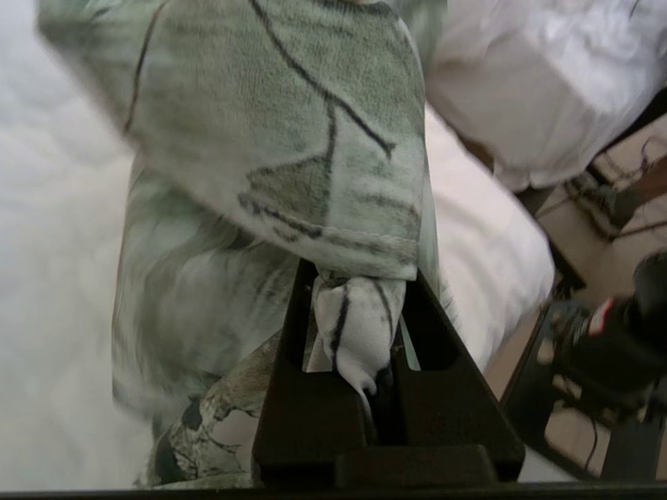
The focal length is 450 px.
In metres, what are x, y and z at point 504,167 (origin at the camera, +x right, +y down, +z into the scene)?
(0.427, -0.205, 1.143)

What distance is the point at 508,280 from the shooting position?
1.784 ft

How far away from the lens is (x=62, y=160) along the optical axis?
0.364 meters

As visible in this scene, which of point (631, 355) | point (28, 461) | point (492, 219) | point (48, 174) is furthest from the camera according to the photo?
point (492, 219)

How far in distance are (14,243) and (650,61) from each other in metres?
1.245

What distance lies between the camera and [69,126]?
376 millimetres

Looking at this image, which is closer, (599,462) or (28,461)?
(28,461)

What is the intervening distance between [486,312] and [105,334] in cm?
38.8

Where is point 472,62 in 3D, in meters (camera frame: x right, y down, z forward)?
(0.308, -0.417, 1.012)

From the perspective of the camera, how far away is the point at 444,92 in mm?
1097

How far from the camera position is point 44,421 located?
11.27 inches

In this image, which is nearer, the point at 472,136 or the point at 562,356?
the point at 562,356

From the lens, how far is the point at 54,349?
30.6 centimetres

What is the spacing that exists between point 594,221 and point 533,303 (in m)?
1.434

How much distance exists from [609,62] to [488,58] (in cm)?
24.4

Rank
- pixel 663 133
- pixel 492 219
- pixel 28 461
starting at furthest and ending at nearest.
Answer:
1. pixel 663 133
2. pixel 492 219
3. pixel 28 461

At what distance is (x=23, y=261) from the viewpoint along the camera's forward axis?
322 mm

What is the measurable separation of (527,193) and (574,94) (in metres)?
0.472

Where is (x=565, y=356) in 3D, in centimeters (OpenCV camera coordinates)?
(25.5, 11.8, 50.2)

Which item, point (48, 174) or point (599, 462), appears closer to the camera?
point (48, 174)

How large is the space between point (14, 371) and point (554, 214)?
1.766 m

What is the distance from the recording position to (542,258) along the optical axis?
60.3cm

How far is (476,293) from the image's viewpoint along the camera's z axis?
1.668ft
